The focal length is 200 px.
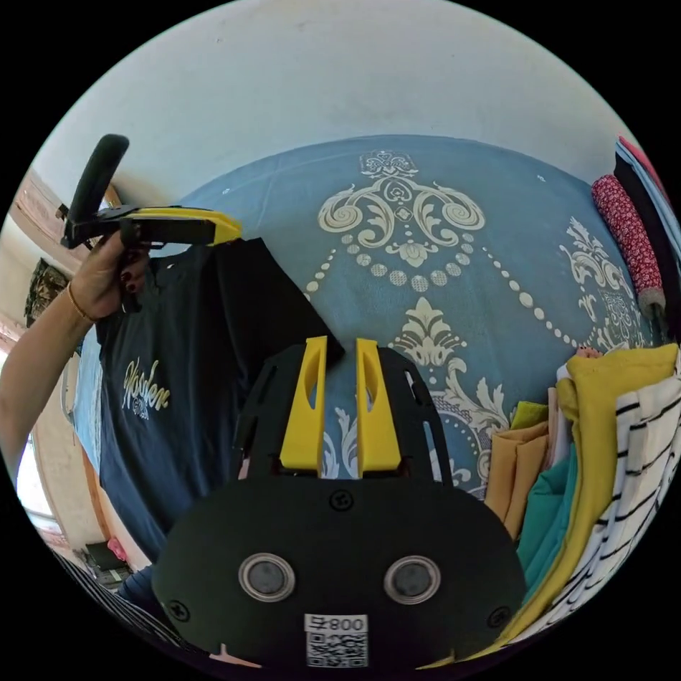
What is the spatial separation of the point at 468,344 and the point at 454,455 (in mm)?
105

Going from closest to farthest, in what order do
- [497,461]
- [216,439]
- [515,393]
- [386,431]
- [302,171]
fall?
1. [386,431]
2. [497,461]
3. [515,393]
4. [216,439]
5. [302,171]

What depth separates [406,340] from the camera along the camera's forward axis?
0.186m

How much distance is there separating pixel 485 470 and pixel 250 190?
1.987 feet

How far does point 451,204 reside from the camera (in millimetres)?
230

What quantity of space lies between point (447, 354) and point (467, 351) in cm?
2.1

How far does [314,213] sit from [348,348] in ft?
0.728

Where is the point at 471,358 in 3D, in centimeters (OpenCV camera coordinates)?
(12.5, 1.6, 16.7)

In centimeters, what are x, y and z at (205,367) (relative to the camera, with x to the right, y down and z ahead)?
(-17.5, 3.3, 22.4)

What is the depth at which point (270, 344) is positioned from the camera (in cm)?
21.1

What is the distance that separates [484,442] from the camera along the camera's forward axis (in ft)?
0.455

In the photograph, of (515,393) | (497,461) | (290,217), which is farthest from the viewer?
(290,217)

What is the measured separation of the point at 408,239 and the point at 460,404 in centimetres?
19.6

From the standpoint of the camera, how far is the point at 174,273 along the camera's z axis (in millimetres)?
314

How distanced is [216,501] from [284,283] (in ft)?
0.764

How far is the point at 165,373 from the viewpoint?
0.243 m

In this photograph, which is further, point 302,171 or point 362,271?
point 302,171

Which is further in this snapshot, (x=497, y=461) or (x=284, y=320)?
(x=284, y=320)

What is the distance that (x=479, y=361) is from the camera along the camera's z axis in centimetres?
16.4

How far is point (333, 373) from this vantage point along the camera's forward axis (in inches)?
7.52

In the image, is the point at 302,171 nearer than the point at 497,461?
No

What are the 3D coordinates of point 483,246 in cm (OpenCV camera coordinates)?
(18.1, -12.0, 20.1)

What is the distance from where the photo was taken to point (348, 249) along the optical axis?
0.237 metres
